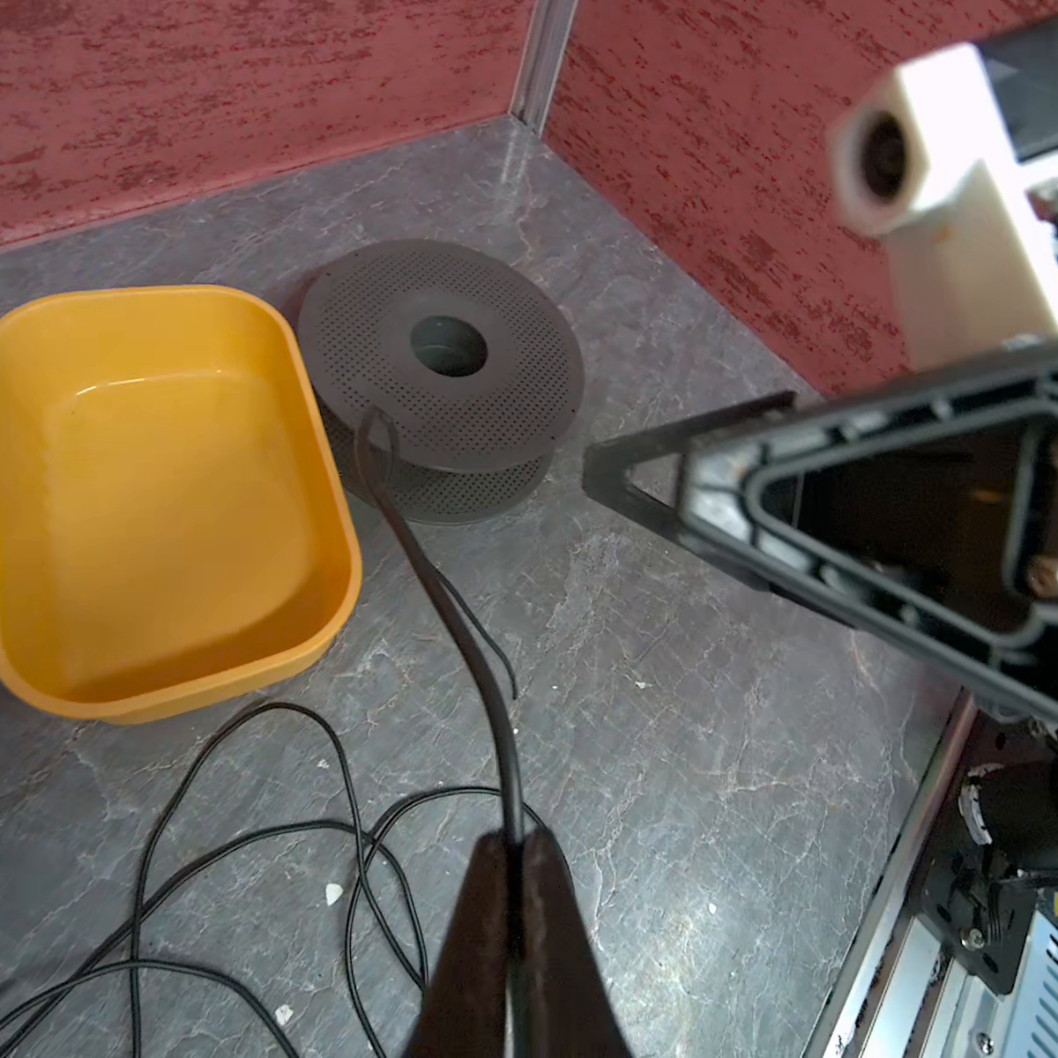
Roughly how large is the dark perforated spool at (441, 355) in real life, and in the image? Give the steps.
Real size ≈ 20.3 cm
Opposite edges: (405, 241), (492, 514)
Size in pixels = √((492 - 405)² + (514 - 241)²) = 287 px
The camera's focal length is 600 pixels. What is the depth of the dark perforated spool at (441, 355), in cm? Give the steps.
Distance = focal length · real size / size in pixels = 600 · 20.3 / 287 = 42.4 cm
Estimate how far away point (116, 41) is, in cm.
41.7
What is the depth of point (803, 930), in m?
0.359
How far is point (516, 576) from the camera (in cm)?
42.2
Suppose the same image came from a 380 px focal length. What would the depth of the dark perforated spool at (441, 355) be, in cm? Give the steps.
Distance = focal length · real size / size in pixels = 380 · 20.3 / 287 = 26.9 cm
